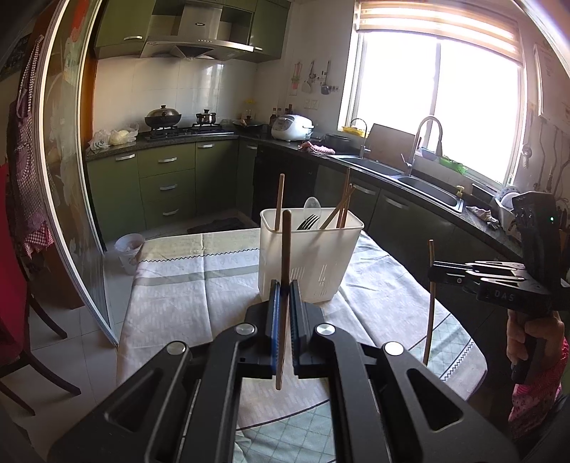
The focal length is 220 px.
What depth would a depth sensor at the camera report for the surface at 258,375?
6.7 centimeters

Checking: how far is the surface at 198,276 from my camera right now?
39.2 centimeters

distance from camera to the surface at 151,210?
151.3 centimeters

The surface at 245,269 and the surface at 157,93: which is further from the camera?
the surface at 157,93

